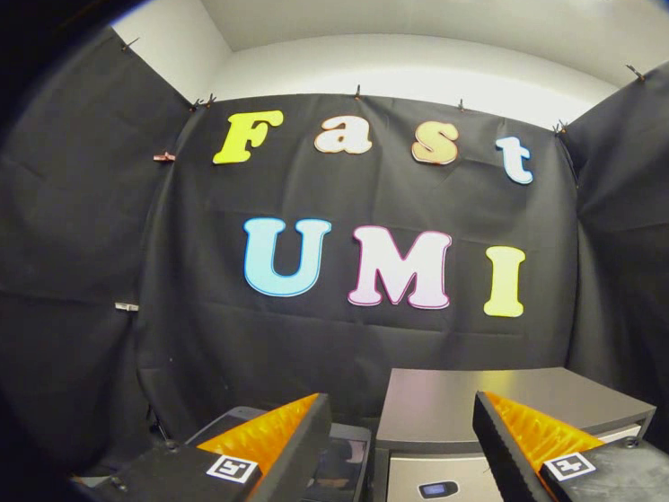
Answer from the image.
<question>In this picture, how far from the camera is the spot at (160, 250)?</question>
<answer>108.3 centimeters.</answer>
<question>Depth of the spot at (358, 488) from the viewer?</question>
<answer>35.1 centimeters.</answer>
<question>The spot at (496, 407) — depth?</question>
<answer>10.5 centimeters.</answer>
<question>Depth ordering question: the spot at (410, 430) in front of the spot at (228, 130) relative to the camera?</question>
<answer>Yes.</answer>
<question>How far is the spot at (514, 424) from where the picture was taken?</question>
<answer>8.6 centimeters.</answer>
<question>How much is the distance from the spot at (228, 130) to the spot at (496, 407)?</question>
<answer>149.2 centimeters.</answer>
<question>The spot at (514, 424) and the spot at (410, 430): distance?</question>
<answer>22.3 centimeters.</answer>
